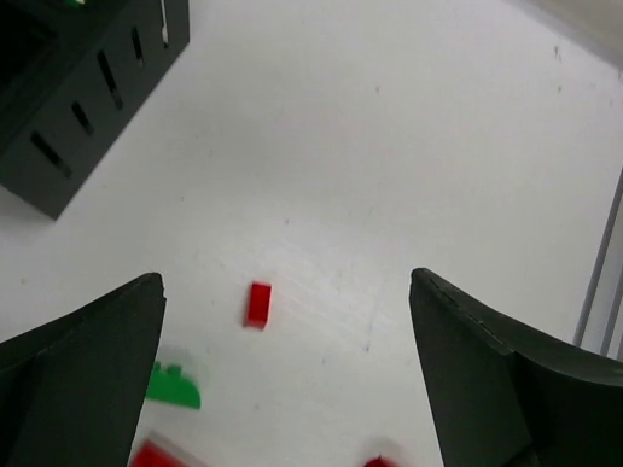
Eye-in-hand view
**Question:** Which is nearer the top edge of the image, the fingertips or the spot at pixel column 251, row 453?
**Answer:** The fingertips.

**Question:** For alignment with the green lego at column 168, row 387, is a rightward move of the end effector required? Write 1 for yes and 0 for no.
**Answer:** 0

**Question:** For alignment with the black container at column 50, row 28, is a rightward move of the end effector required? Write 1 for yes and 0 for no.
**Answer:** 0

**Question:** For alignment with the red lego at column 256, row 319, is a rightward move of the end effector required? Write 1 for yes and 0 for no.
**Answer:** 0

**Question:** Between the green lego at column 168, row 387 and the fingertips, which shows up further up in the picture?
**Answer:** The fingertips.

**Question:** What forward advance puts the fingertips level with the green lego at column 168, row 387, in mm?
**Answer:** 40 millimeters.

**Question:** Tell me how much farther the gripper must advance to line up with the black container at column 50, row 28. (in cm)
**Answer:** 16.7 centimeters.

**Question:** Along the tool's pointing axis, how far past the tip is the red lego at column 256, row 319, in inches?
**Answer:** 3.6 inches.

